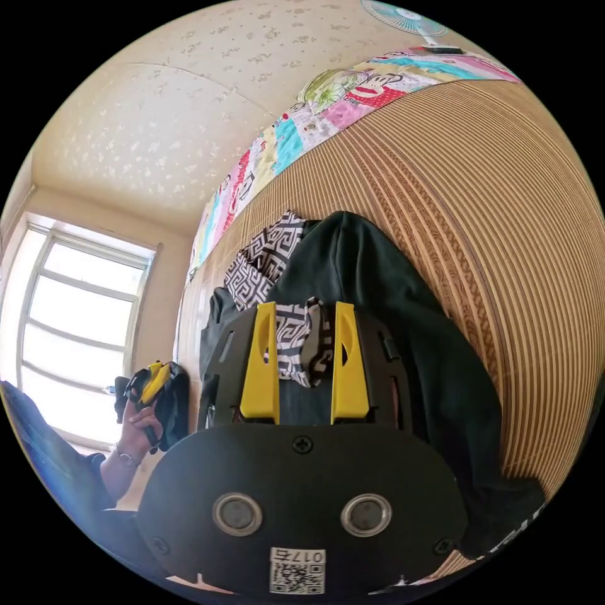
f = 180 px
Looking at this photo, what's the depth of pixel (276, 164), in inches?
13.8
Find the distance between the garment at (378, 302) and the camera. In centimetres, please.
13.1
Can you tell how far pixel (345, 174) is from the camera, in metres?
0.191
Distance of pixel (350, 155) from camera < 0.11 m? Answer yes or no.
no
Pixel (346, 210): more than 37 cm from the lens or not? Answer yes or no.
no
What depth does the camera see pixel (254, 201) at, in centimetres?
36.7
